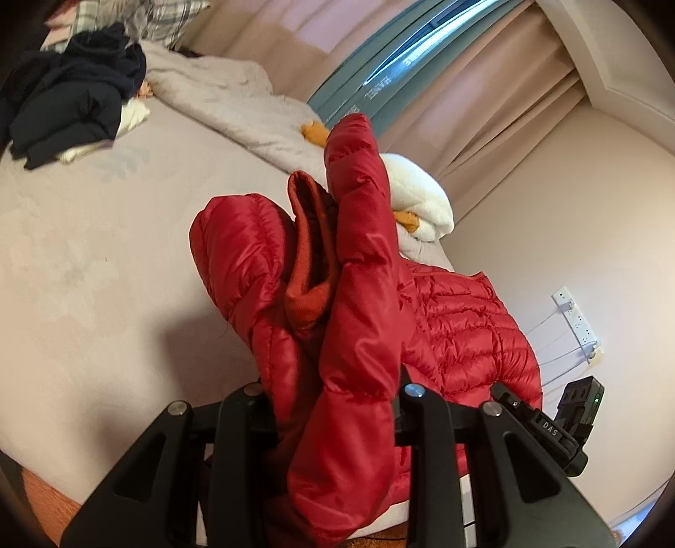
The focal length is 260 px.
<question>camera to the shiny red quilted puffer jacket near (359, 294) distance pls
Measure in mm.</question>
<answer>73 mm</answer>
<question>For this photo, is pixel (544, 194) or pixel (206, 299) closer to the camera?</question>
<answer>pixel (206, 299)</answer>
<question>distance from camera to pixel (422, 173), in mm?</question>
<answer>966 mm</answer>
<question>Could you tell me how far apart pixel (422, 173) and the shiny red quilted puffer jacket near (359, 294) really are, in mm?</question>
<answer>1049 mm</answer>
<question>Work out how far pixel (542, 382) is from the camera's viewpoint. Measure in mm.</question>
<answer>794 mm</answer>
